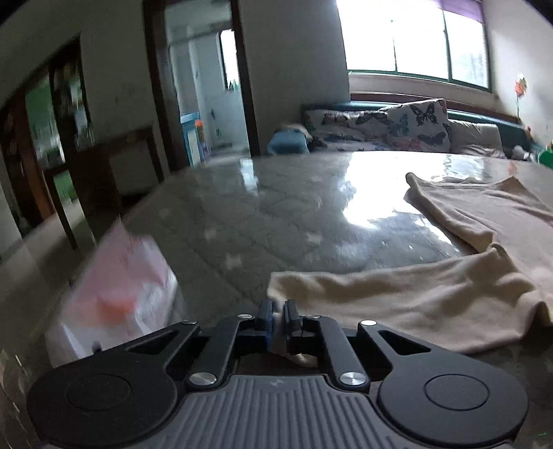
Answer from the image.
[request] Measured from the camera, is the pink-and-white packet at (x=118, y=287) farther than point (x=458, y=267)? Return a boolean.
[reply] false
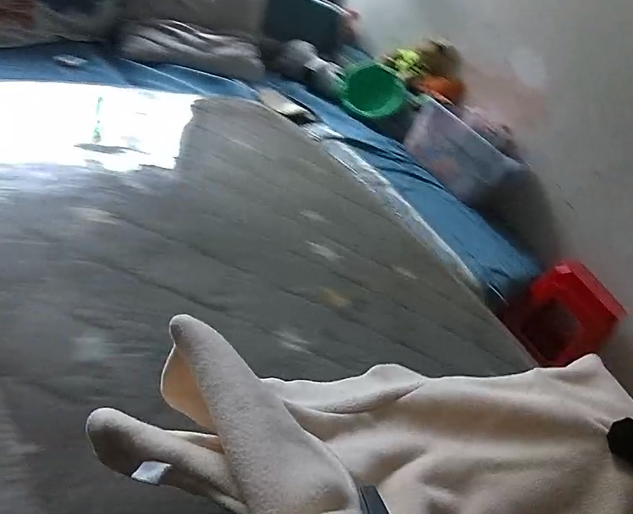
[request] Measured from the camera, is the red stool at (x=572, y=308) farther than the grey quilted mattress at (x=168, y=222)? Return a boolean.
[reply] true
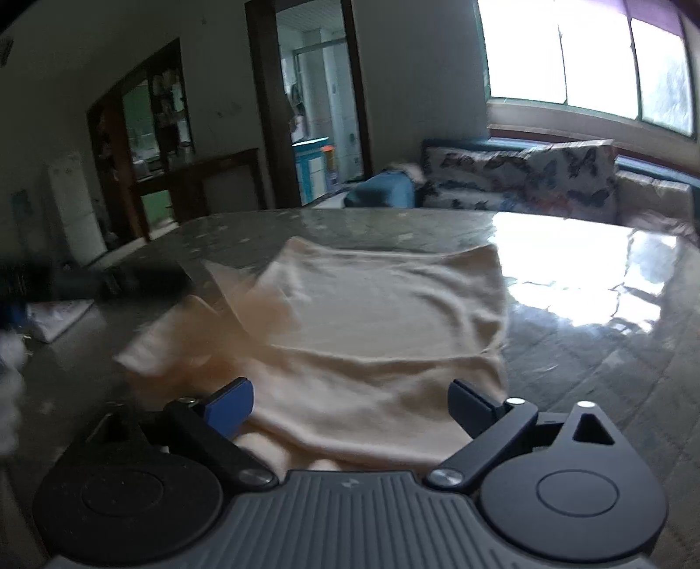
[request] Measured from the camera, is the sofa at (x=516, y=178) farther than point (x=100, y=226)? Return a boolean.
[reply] false
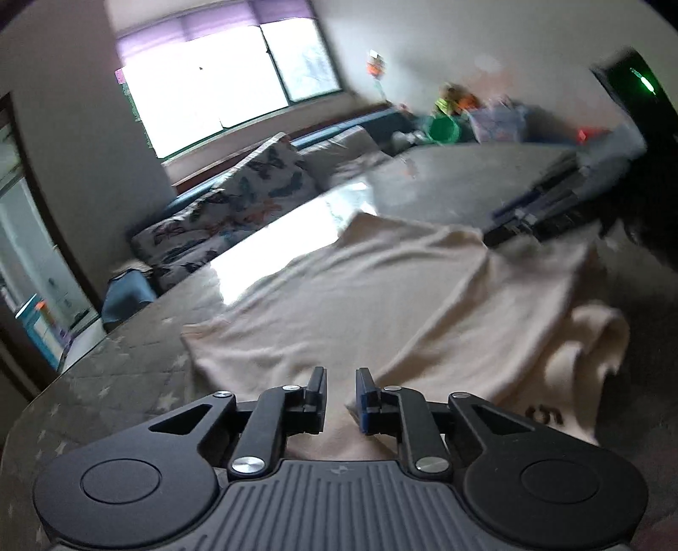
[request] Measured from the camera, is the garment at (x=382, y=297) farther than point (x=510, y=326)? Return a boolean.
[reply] true
